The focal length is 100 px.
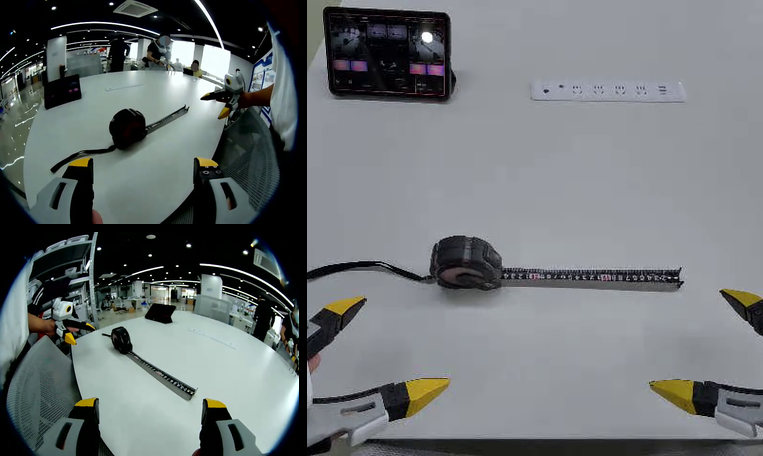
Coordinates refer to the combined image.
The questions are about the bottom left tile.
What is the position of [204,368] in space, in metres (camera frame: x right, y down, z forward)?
(0.163, 0.053, 0.266)

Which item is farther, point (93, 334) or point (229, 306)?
point (229, 306)

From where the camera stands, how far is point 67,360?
282 millimetres

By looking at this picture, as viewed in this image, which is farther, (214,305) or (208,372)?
(214,305)

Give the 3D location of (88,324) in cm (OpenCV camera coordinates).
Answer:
(-23.7, -9.9, 31.2)

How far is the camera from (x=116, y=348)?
1.168 feet

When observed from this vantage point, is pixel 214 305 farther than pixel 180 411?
Yes

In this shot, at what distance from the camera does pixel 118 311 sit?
419.0 cm

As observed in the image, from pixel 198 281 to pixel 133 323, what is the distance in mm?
6067

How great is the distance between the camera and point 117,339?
325 millimetres

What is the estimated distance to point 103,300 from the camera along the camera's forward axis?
455.2 centimetres

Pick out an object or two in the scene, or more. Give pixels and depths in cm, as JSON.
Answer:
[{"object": "blade", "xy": [159, 374], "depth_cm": 24.0}, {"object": "case", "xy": [120, 338], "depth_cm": 31.5}]

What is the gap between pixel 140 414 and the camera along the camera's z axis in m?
0.163

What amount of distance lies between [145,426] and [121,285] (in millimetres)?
6274

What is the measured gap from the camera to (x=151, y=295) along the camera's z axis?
197.51 inches

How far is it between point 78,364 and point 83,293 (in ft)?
4.914

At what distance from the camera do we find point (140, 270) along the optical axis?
3.860 m

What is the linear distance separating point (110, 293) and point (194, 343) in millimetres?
5930
